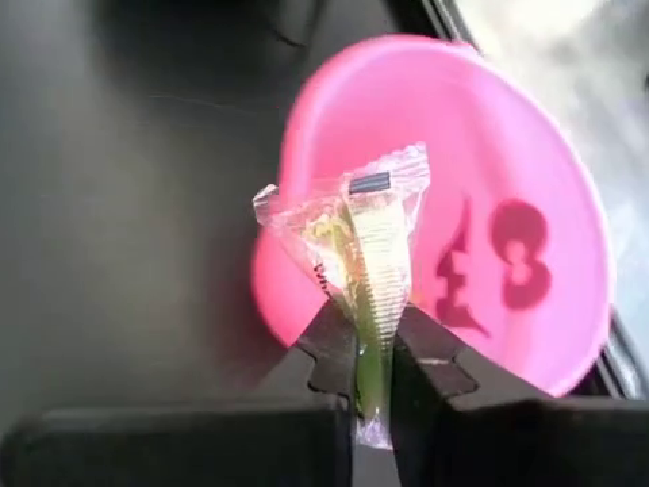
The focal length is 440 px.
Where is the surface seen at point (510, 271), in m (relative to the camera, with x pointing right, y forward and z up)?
(0.097, 0.232, -0.014)

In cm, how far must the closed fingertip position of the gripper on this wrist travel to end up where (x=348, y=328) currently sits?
2.6

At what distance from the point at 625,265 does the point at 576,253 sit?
1.885 meters

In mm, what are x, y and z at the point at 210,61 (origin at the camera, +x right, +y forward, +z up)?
(-71, 272, 114)

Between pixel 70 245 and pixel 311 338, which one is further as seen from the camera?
pixel 70 245

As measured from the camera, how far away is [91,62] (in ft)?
0.793

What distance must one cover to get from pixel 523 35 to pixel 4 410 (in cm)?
223.1

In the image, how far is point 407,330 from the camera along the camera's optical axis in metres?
0.082

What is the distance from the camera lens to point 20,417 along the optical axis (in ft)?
0.605

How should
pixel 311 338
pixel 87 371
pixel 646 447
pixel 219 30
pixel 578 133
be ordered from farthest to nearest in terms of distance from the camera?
pixel 578 133, pixel 219 30, pixel 87 371, pixel 311 338, pixel 646 447

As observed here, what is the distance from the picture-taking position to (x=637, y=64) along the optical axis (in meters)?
2.247

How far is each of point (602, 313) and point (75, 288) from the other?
0.233 m

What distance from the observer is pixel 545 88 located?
1.864m

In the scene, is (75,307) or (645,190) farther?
(645,190)

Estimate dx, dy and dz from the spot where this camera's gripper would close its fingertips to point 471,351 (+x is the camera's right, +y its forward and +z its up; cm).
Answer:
(1.5, -3.6, 0.0)

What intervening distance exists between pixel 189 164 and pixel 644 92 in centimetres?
265.9

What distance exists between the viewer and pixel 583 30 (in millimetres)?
2133

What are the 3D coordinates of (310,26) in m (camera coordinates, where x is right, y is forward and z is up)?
(-0.010, 0.315, 0.156)

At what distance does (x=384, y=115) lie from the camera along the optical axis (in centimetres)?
21.2

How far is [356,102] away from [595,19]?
8.718 feet

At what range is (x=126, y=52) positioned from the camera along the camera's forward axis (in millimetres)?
252

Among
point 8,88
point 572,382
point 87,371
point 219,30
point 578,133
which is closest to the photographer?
point 572,382

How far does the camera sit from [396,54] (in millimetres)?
177

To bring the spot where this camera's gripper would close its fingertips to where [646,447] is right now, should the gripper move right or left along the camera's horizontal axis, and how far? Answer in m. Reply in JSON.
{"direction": "right", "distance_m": 0.017}

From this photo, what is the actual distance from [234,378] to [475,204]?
162 millimetres

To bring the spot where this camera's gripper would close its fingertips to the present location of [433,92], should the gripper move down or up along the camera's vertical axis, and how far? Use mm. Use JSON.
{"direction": "up", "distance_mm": 88}

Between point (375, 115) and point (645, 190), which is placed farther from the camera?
point (645, 190)
